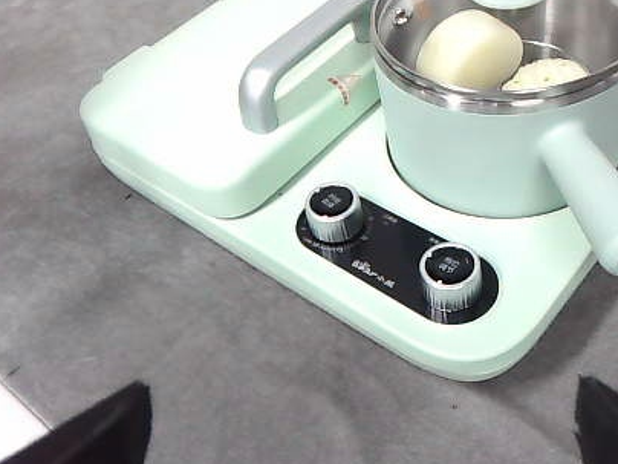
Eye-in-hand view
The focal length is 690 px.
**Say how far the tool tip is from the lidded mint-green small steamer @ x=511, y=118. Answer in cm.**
Roughly 25.4 centimetres.

